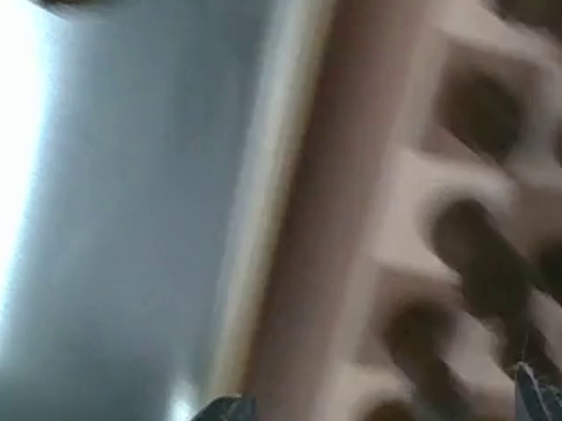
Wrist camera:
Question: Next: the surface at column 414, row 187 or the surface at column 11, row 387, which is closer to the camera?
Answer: surface at column 414, row 187

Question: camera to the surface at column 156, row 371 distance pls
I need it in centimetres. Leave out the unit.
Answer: 23.4

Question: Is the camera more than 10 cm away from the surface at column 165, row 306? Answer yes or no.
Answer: yes

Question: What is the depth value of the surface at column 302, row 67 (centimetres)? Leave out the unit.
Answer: 20.4

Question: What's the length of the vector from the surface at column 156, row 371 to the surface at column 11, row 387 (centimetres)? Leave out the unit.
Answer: 4.0

